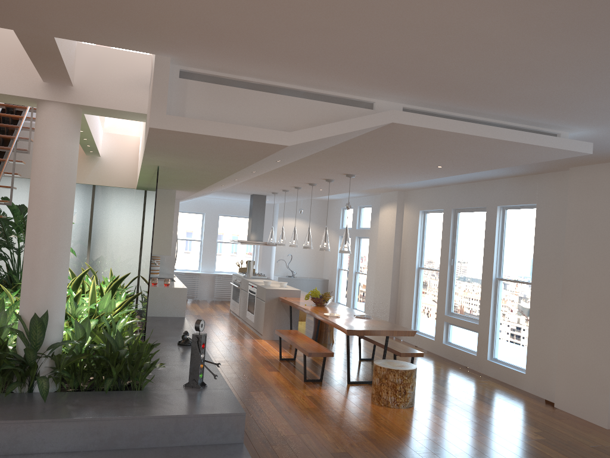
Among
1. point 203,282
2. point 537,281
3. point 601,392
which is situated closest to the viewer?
point 601,392

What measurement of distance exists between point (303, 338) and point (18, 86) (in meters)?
4.41

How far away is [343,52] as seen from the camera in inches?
114

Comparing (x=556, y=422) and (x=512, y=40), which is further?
(x=556, y=422)

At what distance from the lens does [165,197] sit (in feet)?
25.9

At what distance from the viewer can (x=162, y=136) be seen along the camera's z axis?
3.45m

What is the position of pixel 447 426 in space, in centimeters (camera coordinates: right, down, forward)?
(136, 188, 503)

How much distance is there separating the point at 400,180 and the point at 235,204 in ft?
23.6

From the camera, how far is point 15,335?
4309mm

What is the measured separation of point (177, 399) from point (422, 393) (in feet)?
10.4

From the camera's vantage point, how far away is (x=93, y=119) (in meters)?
6.23

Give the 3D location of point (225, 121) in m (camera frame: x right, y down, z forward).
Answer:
(-0.52, -0.70, 3.44)

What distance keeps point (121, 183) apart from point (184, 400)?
5023 mm

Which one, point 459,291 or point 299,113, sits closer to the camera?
point 299,113

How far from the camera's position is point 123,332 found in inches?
191

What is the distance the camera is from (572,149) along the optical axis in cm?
419

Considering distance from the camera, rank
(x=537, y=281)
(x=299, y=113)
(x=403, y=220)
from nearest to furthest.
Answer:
(x=299, y=113), (x=537, y=281), (x=403, y=220)

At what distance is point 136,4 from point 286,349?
20.3ft

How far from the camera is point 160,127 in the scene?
3.19 m

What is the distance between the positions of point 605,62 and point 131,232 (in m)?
7.12

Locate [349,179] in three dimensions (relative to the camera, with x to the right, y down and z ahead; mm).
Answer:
(610, -667, 7166)

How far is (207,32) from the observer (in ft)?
9.06

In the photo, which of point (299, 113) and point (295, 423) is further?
point (295, 423)
